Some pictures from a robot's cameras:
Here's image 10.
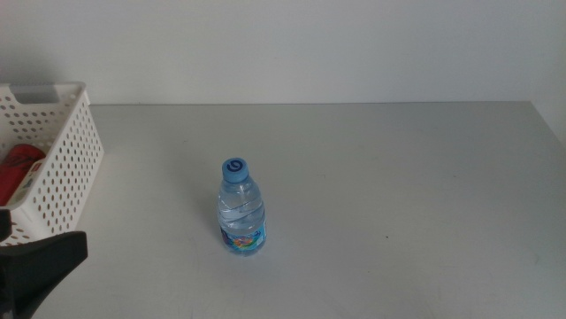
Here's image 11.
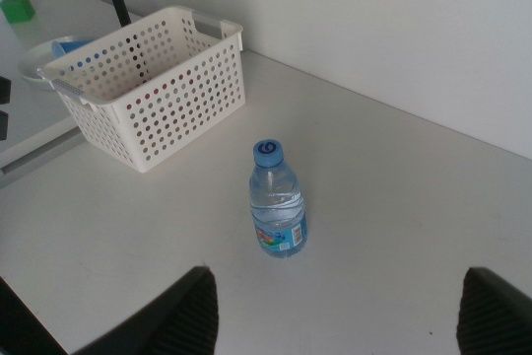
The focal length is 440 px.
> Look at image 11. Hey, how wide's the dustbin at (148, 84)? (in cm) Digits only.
29.5
